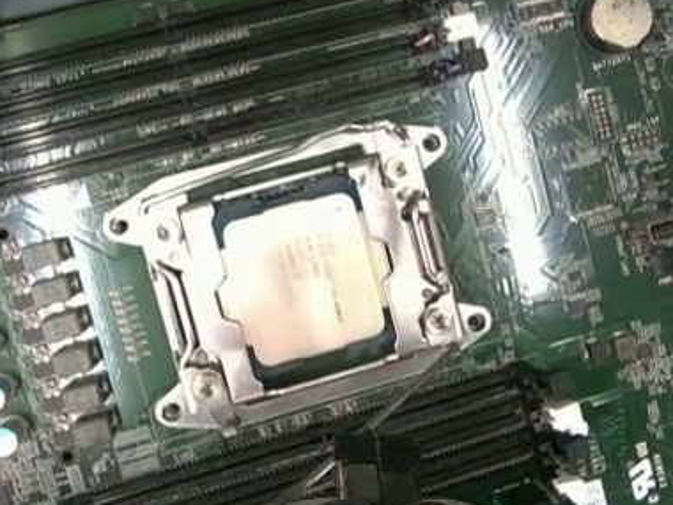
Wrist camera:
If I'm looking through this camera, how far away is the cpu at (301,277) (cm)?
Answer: 20.2
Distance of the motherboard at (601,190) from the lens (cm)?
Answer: 21.9
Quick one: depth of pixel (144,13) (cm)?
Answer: 19.6
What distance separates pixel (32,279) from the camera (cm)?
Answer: 20.0
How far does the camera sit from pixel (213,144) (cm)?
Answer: 20.2
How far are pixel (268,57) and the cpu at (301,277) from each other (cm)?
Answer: 6.5
